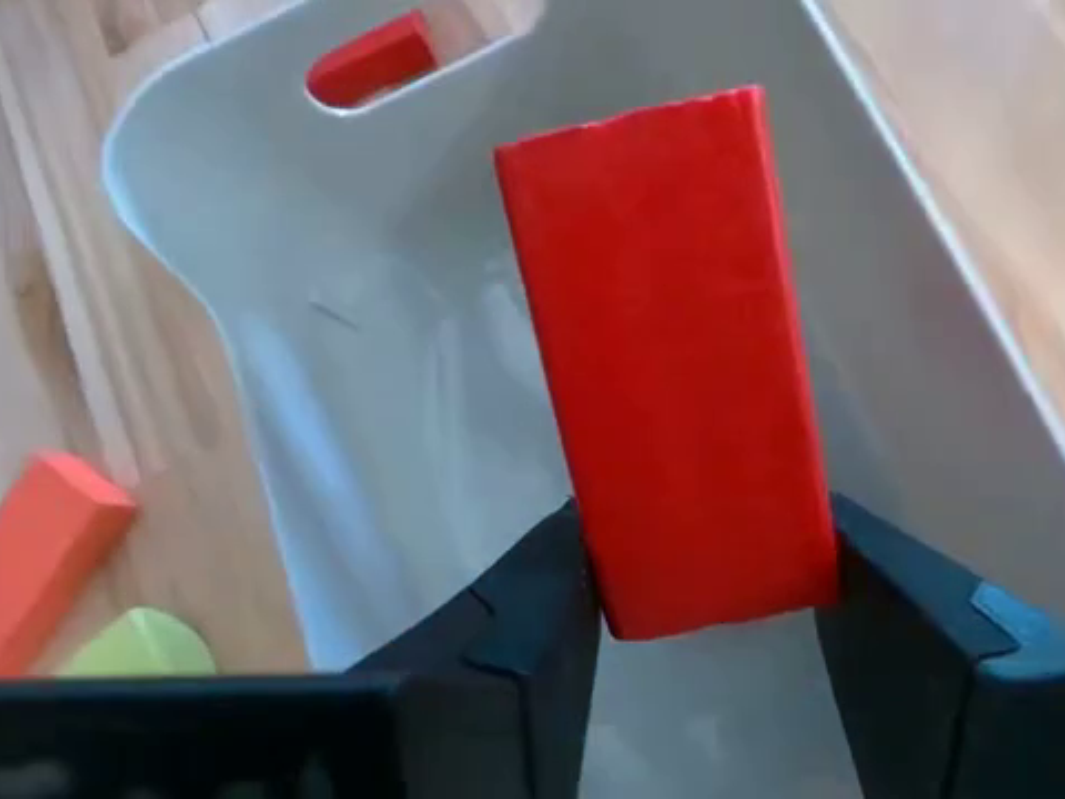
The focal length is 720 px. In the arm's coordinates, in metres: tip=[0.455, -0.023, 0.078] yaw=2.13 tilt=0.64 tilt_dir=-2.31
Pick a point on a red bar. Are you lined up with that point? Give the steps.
Red bar: pixel (666, 358)
Where the gripper would land, going straight down: (706, 524)
Offset right in the image ~ -0.001 m
Offset up in the image ~ 0.016 m
Image right, in the arm's axes = (cos(yaw), sin(yaw)) = (cos(2.13), sin(2.13)) = (-0.531, 0.848)
Image up, in the arm's axes = (-sin(yaw), cos(yaw)) = (-0.848, -0.531)
Move = offset right * image right + offset up * image up = -0.001 * (-0.531, 0.848) + 0.016 * (-0.848, -0.531) = (-0.013, -0.009) m
Goal = tip + move = (0.455, -0.023) + (-0.013, -0.009) = (0.442, -0.032) m
Distance to move = sqrt((-0.013)**2 + (-0.009)**2) = 0.016 m
Lined up (within 0.02 m)? 0.016 < 0.02, so yes
